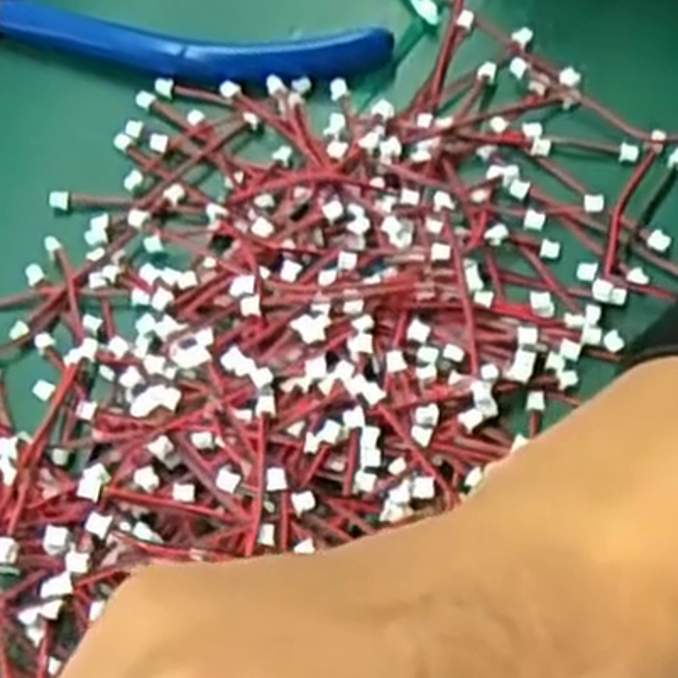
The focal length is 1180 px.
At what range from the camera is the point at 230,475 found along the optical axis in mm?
262

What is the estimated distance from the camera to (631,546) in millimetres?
180

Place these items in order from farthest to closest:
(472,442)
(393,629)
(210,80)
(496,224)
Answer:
(210,80)
(496,224)
(472,442)
(393,629)

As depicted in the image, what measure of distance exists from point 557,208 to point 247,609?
173 mm

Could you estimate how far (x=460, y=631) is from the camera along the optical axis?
0.166 metres

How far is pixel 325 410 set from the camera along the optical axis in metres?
0.271

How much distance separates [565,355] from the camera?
0.921 feet

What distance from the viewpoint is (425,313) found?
284mm

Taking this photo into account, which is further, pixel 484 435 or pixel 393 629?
pixel 484 435

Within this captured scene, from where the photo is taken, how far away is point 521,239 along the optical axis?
29.7 cm

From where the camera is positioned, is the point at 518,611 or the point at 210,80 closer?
the point at 518,611

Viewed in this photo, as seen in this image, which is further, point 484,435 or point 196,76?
point 196,76

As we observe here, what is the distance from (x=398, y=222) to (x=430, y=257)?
13mm

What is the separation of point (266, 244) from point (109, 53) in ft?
0.270

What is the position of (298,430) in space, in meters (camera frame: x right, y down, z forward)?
(-0.009, 0.021, 0.269)

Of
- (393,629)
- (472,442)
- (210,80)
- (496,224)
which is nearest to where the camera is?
(393,629)

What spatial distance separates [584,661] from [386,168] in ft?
0.539

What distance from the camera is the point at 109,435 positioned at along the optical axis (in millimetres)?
272

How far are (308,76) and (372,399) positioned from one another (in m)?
0.105

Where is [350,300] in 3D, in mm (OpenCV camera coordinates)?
(3, -9, 284)

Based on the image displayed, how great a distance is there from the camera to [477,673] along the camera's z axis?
162 mm

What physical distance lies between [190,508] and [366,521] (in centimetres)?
3.9

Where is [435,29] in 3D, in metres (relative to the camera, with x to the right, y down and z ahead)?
(0.027, -0.086, 0.337)
